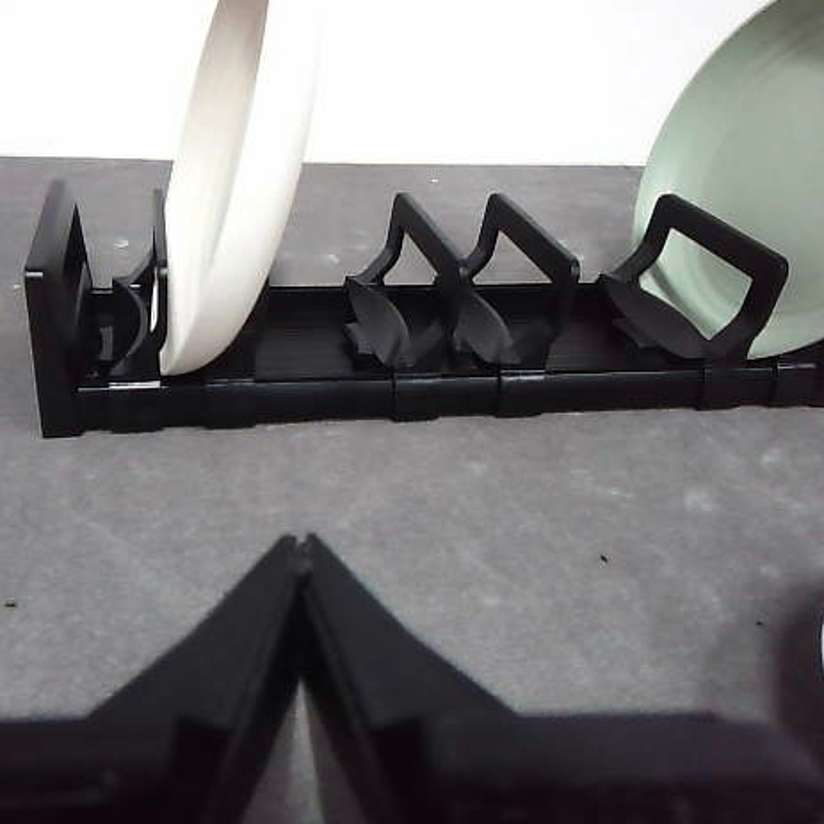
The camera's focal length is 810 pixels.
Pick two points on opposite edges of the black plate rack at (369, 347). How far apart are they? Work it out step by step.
Real size ≈ 34.4 cm
Opposite edges: (30, 310), (785, 279)
Size in the image = √((785 - 30)² + (310 - 279)²) = 756 px
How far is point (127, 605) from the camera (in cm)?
27.7
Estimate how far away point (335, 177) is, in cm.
70.4
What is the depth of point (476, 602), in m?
0.289
